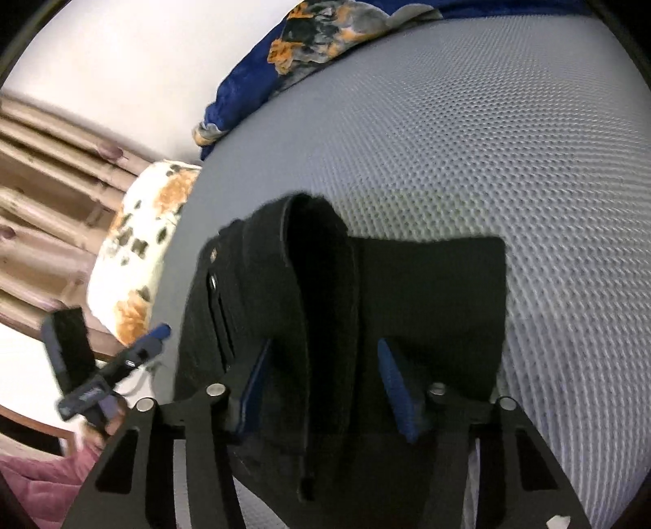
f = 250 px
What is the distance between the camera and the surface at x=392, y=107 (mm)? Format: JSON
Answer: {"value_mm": 182}
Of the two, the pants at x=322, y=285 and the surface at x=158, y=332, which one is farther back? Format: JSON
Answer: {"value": "surface at x=158, y=332"}
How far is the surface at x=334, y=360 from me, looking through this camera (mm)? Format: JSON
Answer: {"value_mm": 123}
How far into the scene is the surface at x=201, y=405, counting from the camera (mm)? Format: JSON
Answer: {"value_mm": 66}
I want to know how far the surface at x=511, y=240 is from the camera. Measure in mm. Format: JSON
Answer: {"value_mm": 98}
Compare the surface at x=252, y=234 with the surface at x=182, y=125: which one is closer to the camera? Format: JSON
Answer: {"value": "surface at x=252, y=234"}
